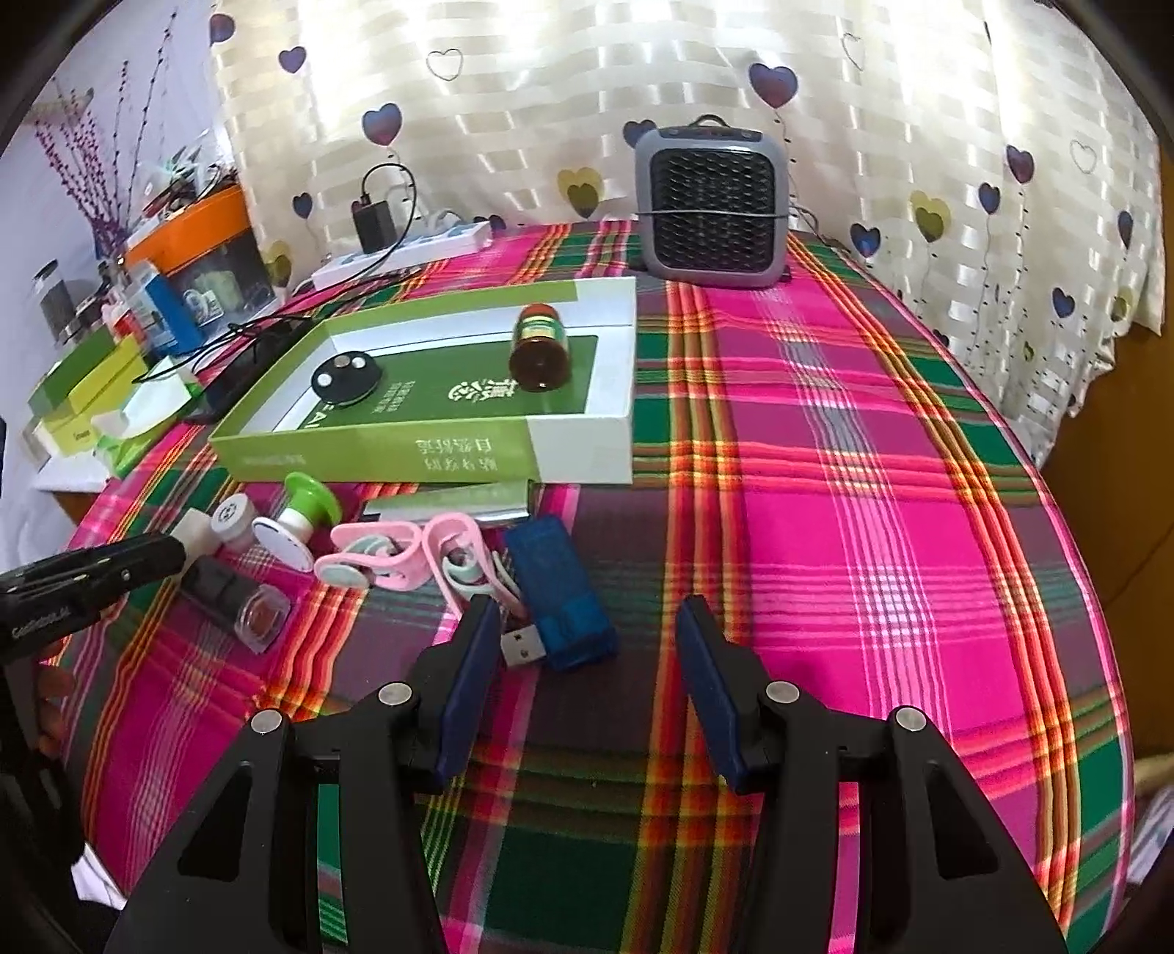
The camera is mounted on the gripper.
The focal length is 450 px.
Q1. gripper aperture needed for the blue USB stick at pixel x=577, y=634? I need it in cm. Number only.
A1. 2.1

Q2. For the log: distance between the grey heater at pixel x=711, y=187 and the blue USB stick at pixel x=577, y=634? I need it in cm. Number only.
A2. 31.1

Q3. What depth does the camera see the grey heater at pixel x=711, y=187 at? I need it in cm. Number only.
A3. 26.5

